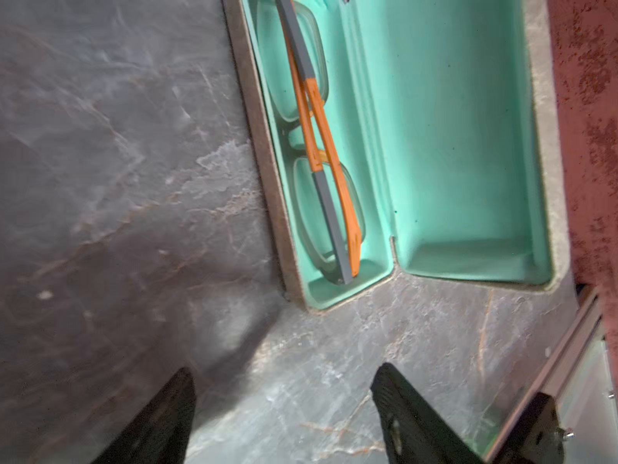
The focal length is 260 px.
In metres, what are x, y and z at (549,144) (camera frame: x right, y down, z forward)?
(0.083, -0.029, 0.099)

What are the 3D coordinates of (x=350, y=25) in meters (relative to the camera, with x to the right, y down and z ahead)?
(0.019, -0.094, 0.127)

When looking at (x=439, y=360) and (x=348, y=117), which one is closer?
(x=348, y=117)

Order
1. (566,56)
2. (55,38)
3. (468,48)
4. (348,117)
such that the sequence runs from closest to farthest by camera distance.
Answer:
(55,38) < (468,48) < (348,117) < (566,56)

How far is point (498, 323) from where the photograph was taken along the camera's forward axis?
0.824 ft

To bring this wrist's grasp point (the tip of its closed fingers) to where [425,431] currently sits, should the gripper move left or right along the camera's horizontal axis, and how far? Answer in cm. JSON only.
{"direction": "right", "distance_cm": 3.7}

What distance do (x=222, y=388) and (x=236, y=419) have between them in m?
0.016

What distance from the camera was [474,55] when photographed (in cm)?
11.4

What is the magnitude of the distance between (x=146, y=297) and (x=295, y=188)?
0.269 feet

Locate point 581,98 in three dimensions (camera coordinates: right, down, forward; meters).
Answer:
(0.342, -0.158, 0.360)

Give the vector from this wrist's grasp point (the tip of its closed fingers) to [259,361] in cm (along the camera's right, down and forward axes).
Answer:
(-1.6, 0.8, 2.8)

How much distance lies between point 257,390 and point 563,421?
381 millimetres

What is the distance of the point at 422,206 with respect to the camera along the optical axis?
144 millimetres

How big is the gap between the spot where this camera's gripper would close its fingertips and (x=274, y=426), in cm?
5.0

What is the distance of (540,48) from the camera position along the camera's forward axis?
9.6 cm

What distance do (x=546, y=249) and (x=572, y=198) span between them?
1.324 feet

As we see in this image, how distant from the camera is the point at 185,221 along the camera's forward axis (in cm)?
10.7

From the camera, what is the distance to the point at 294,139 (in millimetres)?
134

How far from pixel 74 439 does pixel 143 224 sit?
0.073 meters

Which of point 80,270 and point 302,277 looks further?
point 302,277

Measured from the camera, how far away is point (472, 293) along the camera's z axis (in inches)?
9.07

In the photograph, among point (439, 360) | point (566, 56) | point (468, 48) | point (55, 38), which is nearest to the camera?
point (55, 38)

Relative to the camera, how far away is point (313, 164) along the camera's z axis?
0.387ft

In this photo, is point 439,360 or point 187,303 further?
point 439,360

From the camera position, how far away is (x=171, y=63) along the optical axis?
106mm

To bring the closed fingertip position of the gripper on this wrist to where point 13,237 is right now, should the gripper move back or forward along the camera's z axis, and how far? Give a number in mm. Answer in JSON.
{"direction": "back", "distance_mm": 18}
